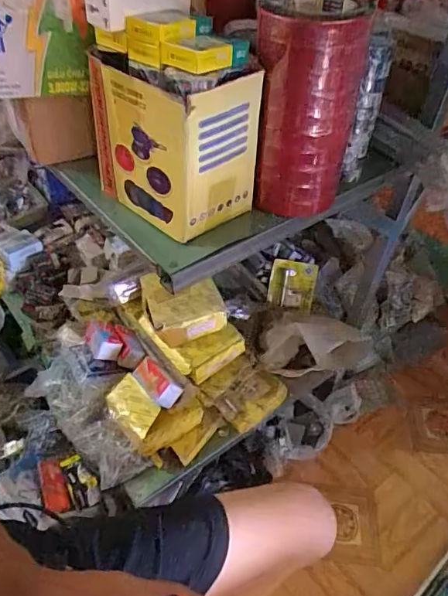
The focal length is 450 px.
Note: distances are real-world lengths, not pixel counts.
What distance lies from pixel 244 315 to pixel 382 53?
23.62 inches

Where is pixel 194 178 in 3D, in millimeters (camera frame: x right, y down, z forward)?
(-32, -130, 495)

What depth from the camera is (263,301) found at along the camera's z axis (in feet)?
3.59

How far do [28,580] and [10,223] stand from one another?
1.26 meters

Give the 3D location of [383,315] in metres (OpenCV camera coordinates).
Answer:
(0.407, 0.044, 1.172)

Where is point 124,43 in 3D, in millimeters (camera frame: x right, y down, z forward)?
(-105, -268, 478)

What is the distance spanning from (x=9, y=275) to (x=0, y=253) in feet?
0.21

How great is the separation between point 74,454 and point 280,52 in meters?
0.83

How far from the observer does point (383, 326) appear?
3.881 feet

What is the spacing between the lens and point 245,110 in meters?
0.49

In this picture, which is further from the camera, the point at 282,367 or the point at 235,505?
the point at 282,367

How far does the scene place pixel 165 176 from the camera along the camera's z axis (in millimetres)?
505

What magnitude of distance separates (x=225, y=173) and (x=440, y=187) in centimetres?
33.6

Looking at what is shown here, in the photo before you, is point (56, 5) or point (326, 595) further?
point (326, 595)

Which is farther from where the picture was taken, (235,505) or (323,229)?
(323,229)

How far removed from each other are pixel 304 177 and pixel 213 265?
0.15m

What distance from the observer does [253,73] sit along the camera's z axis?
0.47m

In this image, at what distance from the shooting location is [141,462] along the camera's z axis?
2.885 ft

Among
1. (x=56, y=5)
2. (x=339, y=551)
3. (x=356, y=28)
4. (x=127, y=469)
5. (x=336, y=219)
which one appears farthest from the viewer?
(x=336, y=219)

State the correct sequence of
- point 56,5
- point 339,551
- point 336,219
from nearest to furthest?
point 56,5 → point 339,551 → point 336,219

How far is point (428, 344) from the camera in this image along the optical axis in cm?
136.1

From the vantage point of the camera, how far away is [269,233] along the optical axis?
0.58 m

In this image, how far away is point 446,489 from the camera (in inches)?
43.71
